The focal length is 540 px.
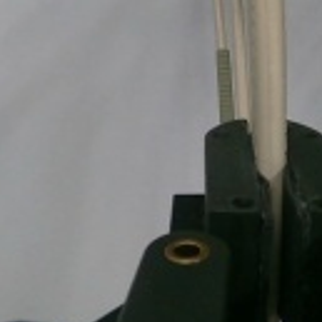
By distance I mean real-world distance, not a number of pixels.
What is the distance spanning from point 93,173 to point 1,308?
0.068 m

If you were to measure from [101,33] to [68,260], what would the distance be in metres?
0.131

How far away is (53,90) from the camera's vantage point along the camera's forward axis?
0.902 ft

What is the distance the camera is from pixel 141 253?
227 millimetres

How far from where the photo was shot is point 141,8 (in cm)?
30.7

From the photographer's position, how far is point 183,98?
27.2 cm

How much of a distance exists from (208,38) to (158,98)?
0.050 meters

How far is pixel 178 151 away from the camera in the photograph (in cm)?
25.5

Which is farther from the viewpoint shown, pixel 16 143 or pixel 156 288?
pixel 16 143

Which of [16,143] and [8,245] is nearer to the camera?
[8,245]

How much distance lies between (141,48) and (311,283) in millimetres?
232

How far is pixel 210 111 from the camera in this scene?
268 mm

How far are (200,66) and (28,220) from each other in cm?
11.8

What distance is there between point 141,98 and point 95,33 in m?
0.052

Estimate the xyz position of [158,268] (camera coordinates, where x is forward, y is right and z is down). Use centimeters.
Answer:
(6.7, 0.0, 1.3)

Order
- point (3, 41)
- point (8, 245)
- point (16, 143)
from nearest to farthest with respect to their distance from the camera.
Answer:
1. point (8, 245)
2. point (16, 143)
3. point (3, 41)

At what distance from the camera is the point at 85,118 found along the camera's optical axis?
0.870 feet

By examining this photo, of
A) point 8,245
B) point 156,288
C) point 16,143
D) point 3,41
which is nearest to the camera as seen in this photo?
point 156,288

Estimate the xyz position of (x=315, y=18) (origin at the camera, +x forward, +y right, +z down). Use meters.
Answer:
(0.303, 0.090, -0.082)

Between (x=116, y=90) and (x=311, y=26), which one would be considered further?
(x=311, y=26)

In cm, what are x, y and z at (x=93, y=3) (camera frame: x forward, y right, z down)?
(31.0, -3.8, -9.0)

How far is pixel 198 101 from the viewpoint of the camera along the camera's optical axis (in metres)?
0.271

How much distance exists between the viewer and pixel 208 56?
0.287 m
